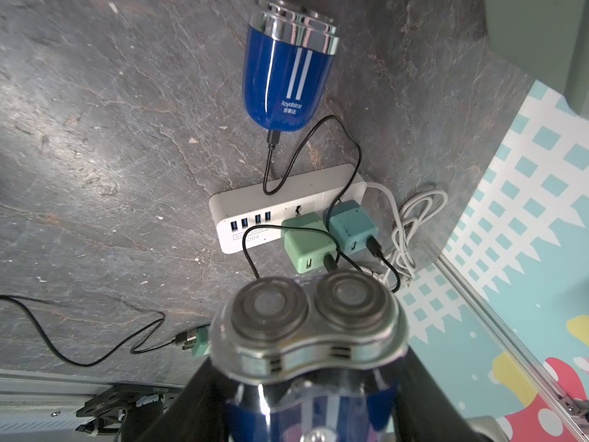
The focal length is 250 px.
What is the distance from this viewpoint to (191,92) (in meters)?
0.164

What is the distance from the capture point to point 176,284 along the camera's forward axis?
294 millimetres

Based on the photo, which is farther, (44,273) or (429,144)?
(429,144)

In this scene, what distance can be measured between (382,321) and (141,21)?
0.571 feet

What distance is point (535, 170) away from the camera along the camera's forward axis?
408mm

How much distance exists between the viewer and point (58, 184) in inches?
6.76

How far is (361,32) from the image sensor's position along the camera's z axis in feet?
0.588

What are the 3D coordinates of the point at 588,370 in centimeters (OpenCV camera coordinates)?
(60.8, 28.9, 47.7)

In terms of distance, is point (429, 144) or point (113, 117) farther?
point (429, 144)

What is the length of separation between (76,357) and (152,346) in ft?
0.266

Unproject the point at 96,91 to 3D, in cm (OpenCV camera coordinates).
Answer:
(-11.2, -6.9, 14.6)

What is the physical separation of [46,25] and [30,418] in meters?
0.464

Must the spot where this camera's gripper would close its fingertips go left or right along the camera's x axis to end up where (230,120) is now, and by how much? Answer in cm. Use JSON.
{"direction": "left", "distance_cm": 5.3}

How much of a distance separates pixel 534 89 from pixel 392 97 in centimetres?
31.1

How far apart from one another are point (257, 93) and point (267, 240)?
0.137 m

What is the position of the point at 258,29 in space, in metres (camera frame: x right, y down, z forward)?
(-0.019, -0.099, 0.135)

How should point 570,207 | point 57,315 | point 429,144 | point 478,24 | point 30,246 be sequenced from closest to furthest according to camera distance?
point 30,246, point 478,24, point 57,315, point 429,144, point 570,207

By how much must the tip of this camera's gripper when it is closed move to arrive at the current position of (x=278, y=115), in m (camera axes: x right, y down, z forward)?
(-0.017, -0.114, 0.068)

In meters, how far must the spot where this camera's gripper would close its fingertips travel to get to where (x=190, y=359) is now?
0.441

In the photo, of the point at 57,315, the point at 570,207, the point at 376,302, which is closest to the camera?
the point at 376,302

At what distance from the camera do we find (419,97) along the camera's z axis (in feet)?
0.814

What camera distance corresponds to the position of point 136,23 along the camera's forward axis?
13.2cm

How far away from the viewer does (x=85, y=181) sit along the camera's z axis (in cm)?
17.7

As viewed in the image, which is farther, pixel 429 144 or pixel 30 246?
pixel 429 144

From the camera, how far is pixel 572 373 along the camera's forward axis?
1.690ft

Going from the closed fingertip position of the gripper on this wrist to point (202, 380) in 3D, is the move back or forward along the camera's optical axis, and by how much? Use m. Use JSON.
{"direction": "back", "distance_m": 0.034}

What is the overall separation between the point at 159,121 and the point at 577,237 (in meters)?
0.623
